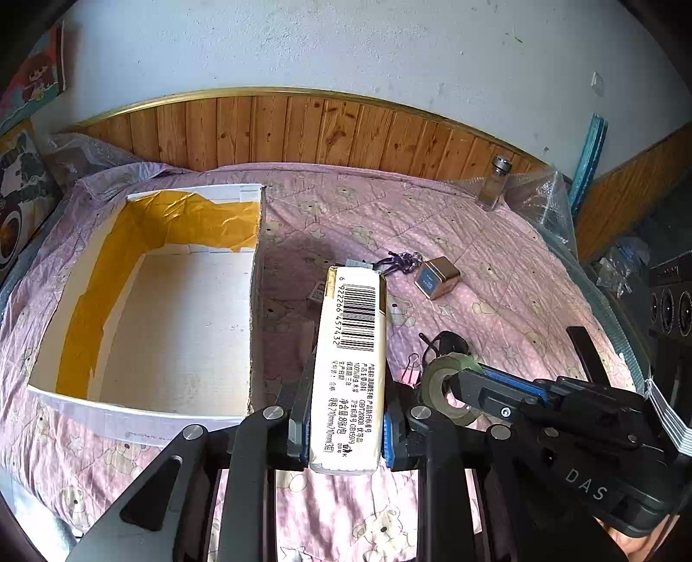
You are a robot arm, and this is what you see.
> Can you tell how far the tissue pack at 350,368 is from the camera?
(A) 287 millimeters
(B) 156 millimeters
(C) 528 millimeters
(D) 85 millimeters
(D) 85 millimeters
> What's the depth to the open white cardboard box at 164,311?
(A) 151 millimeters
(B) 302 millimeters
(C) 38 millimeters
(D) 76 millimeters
(B) 302 millimeters
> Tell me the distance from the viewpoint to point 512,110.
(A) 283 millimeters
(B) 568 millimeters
(B) 568 millimeters
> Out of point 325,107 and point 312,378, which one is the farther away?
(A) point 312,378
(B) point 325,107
(B) point 325,107
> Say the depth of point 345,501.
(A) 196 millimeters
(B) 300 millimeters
(A) 196 millimeters
